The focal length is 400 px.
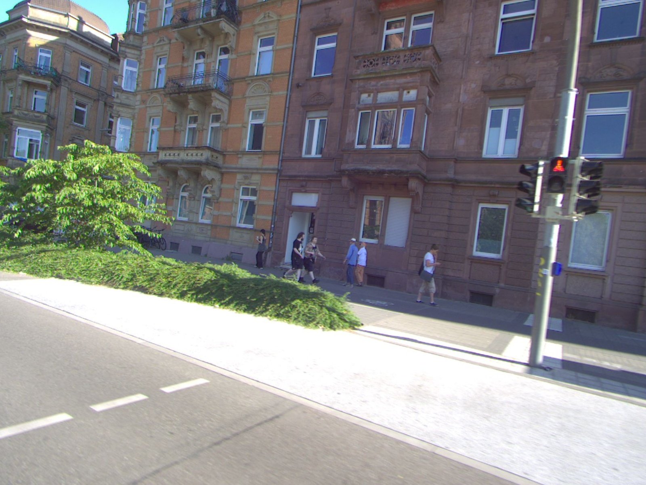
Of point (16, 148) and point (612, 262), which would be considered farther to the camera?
point (16, 148)

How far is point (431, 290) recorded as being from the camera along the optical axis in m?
12.4

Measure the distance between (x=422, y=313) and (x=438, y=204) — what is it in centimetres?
556

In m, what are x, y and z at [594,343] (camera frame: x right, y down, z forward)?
(6.25, 2.24, 9.07)

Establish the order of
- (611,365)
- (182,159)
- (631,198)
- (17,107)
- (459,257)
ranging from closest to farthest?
(611,365) < (631,198) < (459,257) < (182,159) < (17,107)

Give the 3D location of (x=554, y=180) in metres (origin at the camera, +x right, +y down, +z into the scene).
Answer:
(3.52, -0.91, 6.05)

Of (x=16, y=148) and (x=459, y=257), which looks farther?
(x=16, y=148)

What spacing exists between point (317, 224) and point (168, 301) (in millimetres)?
10184

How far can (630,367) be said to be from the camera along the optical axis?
7174 mm

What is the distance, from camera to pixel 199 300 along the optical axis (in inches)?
333

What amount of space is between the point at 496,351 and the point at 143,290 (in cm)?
741

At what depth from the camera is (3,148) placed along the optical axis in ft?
113

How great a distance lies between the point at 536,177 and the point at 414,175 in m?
7.77

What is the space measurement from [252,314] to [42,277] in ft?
17.9

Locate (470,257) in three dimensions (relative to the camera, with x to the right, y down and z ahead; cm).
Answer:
(532, 53, 1439)

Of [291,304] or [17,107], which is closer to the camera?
[291,304]

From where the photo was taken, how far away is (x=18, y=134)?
32.3m

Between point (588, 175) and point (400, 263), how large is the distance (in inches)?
384

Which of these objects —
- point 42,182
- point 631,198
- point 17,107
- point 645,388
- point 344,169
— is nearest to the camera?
point 645,388

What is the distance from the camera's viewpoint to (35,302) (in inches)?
281

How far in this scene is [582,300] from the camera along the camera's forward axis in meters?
12.6

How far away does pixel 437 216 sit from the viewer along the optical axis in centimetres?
1492

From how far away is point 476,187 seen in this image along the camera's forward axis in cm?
1448
